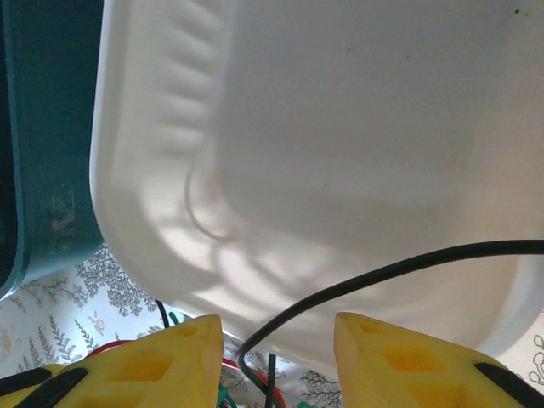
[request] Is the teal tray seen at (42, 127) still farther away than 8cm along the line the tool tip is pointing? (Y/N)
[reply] Y
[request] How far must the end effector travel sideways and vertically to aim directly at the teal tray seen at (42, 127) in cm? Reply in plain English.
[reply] 11.9cm left and 3.6cm up to line up with the teal tray seen at (42, 127).
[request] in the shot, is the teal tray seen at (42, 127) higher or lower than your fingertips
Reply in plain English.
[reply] In the shot, the teal tray seen at (42, 127) appears higher than the fingertips.
